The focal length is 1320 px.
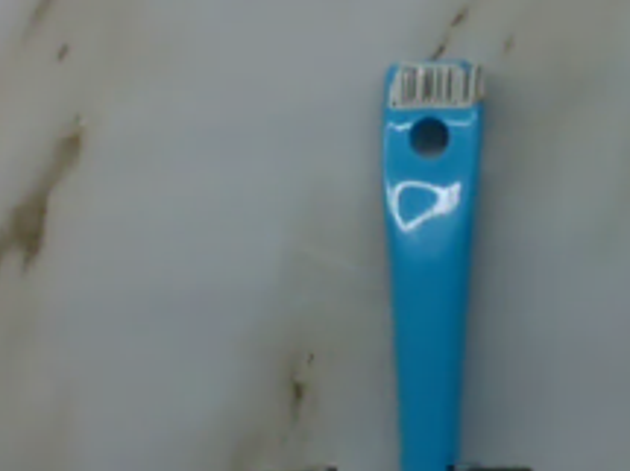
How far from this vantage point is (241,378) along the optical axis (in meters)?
0.324

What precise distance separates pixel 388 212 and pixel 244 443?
0.069 meters

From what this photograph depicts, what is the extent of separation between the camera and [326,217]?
0.319 meters

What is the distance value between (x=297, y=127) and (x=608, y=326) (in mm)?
88

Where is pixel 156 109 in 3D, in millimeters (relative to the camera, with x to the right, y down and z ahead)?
(-38, -31, 324)

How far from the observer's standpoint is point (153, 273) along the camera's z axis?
32.6 cm

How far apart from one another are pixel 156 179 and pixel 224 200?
17 mm

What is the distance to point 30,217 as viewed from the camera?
33.0 cm

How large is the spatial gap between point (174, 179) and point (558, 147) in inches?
3.67

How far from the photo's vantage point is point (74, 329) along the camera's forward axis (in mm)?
330

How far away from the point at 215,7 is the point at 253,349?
0.083m

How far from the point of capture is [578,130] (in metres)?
0.309

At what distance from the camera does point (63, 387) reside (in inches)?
13.02

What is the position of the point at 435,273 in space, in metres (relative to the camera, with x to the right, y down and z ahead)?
(0.027, 0.009, 0.297)

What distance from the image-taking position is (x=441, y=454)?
29.8 cm

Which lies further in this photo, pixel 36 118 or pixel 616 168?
pixel 36 118

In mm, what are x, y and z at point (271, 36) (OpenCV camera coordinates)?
(-11, -48, 319)

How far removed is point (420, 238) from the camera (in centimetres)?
29.7

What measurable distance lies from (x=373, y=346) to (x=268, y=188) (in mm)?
46
